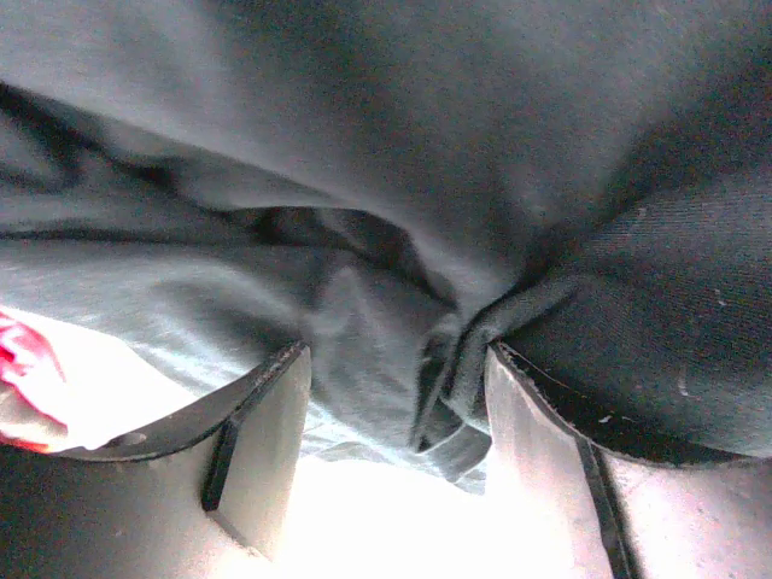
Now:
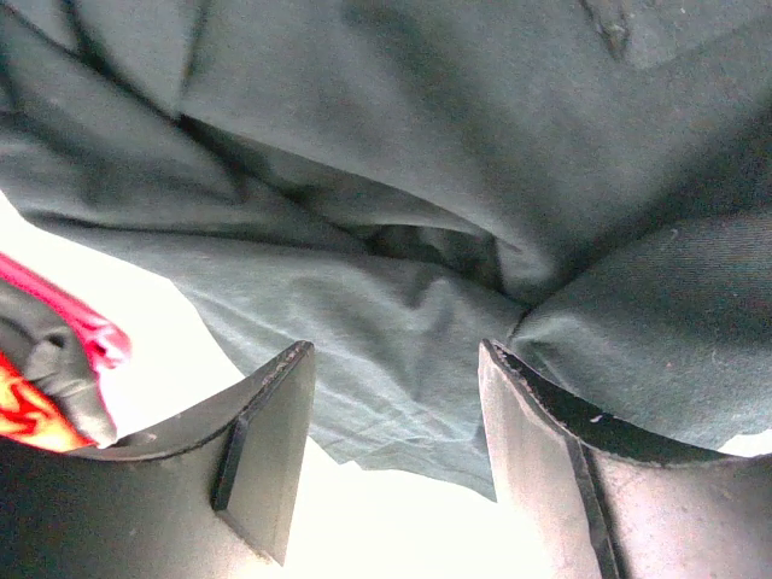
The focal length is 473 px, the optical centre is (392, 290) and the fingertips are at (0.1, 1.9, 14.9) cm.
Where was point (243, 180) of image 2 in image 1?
[70, 154]
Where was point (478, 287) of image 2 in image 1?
[394, 280]
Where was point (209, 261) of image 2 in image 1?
[20, 272]
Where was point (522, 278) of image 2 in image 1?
[443, 273]
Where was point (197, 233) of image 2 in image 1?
[1, 236]
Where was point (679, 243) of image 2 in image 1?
[649, 227]
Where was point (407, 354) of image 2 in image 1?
[319, 365]
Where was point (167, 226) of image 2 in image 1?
out of view
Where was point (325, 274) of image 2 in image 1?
[192, 275]
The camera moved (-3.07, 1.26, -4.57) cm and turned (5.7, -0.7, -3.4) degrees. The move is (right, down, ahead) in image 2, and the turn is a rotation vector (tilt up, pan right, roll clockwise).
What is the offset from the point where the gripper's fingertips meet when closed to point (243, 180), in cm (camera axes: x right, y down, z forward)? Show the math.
Match in image 1: (70, 154)
Lens distortion: small
Without the rotation = (70, 154) rotated by (-5.7, 0.7, 3.4) degrees = (93, 187)
Shift in x = 93 − 243 = -150 px
Pixels from centre = 93 − 392 = -299 px
Depth = (focal length × move right − pixels from centre × move ahead) ÷ shift = (473 × (-3.07) − (-299) × (-4.57)) ÷ (-150) = (-1452.11 − 1366.43) ÷ (-150) = -2818.54 ÷ (-150) = 18.8 cm
Right of the camera = (x − centre x) × depth ÷ focal length = (243 − 392) × 18.8 ÷ 473 = -5.9 cm
Down from the camera = (y − centre y) × depth ÷ focal length = (180 − 290) × 18.8 ÷ 473 = -4.4 cm
From the fingertips = (right, down, depth) − fingertips = (-5.9, -4.4, 18.8) − (0.1, 1.9, 14.9) = (-6.0, -6.3, 3.9) cm
Between the fingers? no
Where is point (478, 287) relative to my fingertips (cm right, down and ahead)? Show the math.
Match in image 1: (394, 280)
Lens distortion: small
Without the rotation = (394, 280) rotated by (-5.7, 0.7, 3.4) degrees = (399, 327)
Shift in x = 399 − 478 = -79 px
Pixels from centre = 399 − 392 = 7 px
Depth = (focal length × move right − pixels from centre × move ahead) ÷ shift = (473 × (-3.07) − 7 × (-4.57)) ÷ (-79) = (-1452.11 − (-31.99)) ÷ (-79) = -1420.12 ÷ (-79) = 18.0 cm
Right of the camera = (x − centre x) × depth ÷ focal length = (478 − 392) × 18.0 ÷ 473 = 3.3 cm
Down from the camera = (y − centre y) × depth ÷ focal length = (287 − 290) × 18.0 ÷ 473 = -0.1 cm
From the fingertips = (right, down, depth) − fingertips = (3.3, -0.1, 18.0) − (0.1, 1.9, 14.9) = (3.2, -2.0, 3.1) cm
Between the fingers? no
